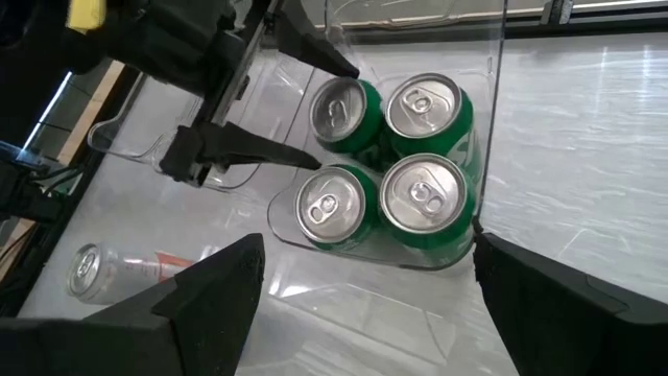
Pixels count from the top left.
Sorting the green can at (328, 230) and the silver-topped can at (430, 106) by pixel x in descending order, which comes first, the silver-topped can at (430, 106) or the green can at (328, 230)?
The silver-topped can.
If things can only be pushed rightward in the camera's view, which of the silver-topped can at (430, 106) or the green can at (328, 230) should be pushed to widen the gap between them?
The silver-topped can.
